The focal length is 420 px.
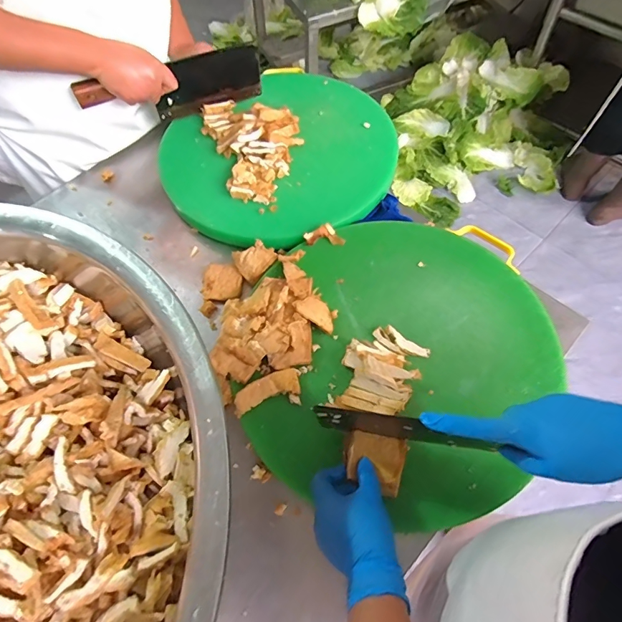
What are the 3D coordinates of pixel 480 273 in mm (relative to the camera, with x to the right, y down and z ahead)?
(236, -52, 584)

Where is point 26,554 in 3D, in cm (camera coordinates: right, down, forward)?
(-23.6, 20.3, 34.8)

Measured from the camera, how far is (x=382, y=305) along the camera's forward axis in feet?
1.899

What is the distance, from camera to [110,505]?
383 millimetres

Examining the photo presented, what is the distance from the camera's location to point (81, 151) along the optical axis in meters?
0.746

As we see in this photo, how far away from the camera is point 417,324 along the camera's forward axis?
565 millimetres

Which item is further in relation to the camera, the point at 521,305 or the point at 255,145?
the point at 255,145

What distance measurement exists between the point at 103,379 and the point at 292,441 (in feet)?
0.764

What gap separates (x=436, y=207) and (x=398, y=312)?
131.1 cm

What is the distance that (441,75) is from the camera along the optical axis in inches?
75.28

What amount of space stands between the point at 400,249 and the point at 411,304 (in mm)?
90

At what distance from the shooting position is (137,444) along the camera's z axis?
1.448 feet

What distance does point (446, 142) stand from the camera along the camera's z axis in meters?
1.813

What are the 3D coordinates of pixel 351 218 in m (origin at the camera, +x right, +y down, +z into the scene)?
(0.065, -0.148, 0.668)

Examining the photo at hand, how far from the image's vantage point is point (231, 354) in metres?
0.537

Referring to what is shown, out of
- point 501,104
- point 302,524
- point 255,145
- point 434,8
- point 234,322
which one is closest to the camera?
point 302,524

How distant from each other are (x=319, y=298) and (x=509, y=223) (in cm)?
150.2

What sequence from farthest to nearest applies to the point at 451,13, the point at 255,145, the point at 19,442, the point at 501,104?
the point at 451,13 → the point at 501,104 → the point at 255,145 → the point at 19,442

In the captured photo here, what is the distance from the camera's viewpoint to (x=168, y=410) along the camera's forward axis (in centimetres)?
48.4

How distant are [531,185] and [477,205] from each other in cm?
26.9

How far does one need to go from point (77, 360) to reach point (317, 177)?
1.455 feet

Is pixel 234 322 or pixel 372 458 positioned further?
pixel 234 322

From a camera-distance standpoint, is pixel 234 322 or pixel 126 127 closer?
pixel 234 322
